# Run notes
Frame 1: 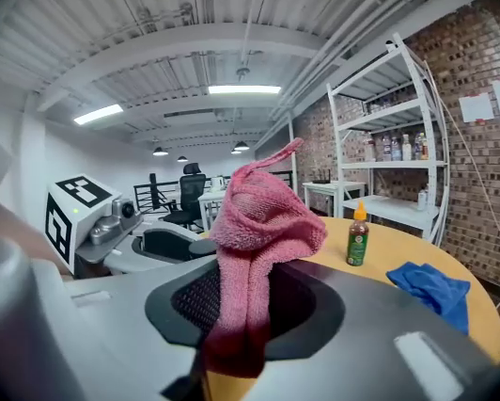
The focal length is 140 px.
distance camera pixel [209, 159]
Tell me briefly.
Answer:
I'd say 16.4 feet.
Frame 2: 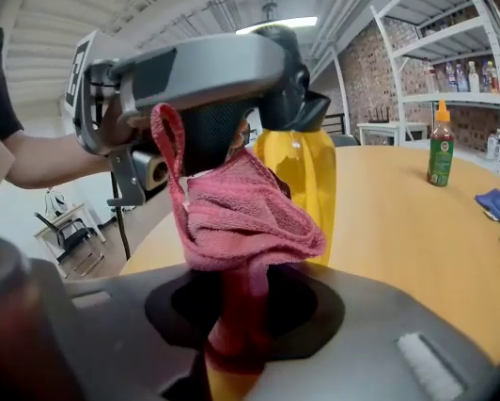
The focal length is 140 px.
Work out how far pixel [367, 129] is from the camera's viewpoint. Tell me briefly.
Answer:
4.9 feet from the camera.
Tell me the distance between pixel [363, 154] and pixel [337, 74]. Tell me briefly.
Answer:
Close to 12.5 feet.
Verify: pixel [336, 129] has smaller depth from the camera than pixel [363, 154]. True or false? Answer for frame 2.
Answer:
false
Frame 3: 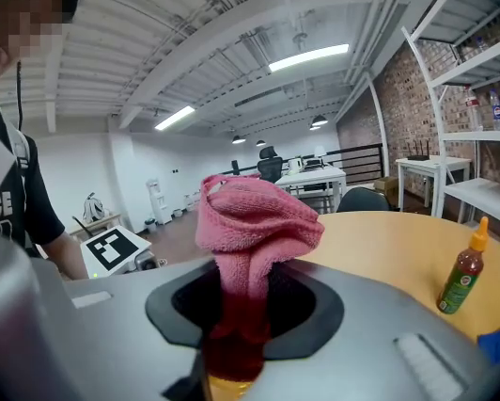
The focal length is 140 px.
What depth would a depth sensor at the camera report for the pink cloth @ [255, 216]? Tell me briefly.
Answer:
Roughly 0.3 feet.
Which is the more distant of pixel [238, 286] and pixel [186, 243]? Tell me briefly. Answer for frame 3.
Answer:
Pixel [186, 243] is farther.
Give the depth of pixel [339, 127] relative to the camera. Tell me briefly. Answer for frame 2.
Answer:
I'd estimate 9.5 feet.
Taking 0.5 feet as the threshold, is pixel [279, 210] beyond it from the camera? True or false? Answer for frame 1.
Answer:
false
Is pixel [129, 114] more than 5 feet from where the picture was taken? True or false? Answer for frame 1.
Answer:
true
